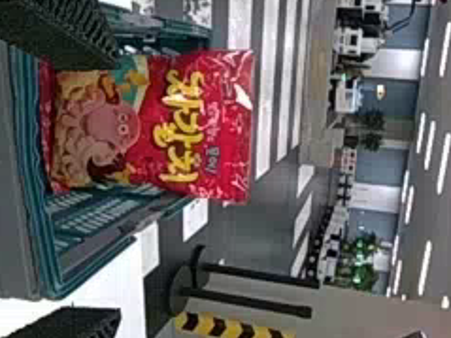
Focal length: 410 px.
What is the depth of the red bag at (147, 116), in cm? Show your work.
Actual span ≈ 13.9 cm
Edge pixels: (147, 57), (147, 182)
Span in the image = 182 - 57 = 125 px
Depth = focal length * actual span / span in the image = 410 * 13.9 / 125 = 45.6 cm
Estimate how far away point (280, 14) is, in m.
4.378
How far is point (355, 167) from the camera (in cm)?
1286.8
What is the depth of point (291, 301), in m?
3.090
